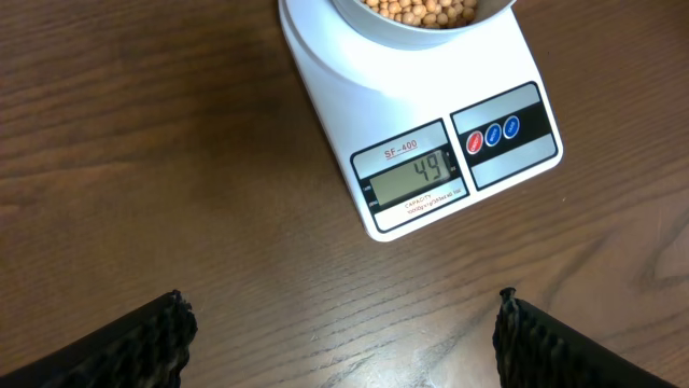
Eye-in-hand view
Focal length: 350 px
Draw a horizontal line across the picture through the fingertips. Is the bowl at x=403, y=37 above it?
Yes.
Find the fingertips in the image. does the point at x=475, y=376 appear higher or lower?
Lower.
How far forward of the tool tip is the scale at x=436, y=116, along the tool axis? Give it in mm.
Roughly 157 millimeters.
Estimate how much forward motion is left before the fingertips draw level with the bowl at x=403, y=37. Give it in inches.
Roughly 4.7 inches.
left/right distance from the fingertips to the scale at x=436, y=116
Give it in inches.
2.3 inches to the right.
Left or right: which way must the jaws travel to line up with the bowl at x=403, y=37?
Right.
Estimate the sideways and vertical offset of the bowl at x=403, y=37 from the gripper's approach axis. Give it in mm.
29 millimeters to the right / 66 millimeters up.
